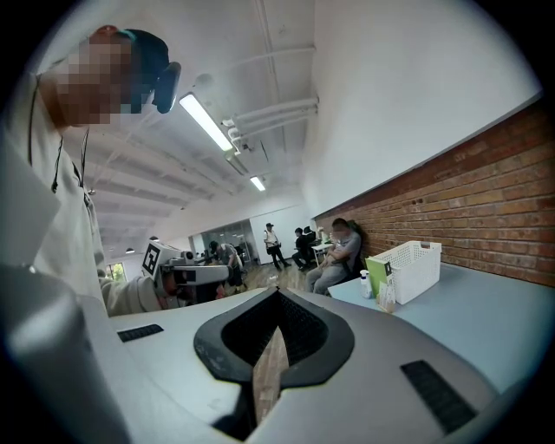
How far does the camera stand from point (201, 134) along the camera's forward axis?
6.588 feet

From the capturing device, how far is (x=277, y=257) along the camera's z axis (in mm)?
4760

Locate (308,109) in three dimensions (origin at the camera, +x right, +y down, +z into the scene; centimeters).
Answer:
(43.3, -161.9, 144.8)

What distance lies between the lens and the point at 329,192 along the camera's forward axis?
218.4 cm

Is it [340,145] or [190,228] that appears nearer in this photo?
[340,145]

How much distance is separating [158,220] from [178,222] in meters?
1.37

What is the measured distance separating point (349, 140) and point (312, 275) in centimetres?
181.6

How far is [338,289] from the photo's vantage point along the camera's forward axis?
2.732 feet

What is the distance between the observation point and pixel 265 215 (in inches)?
203.78

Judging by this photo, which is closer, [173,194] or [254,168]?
[254,168]

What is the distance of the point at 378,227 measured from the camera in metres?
1.26

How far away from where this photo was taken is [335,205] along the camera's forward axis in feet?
6.98

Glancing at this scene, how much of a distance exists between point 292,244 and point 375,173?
422.1 centimetres

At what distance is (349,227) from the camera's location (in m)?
1.62

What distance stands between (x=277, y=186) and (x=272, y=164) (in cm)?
171.4

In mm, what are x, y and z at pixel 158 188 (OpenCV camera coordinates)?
(-3875, -1200, 3299)

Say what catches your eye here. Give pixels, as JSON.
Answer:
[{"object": "basket", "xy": [414, 265]}]

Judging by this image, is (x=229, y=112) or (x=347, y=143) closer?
(x=347, y=143)
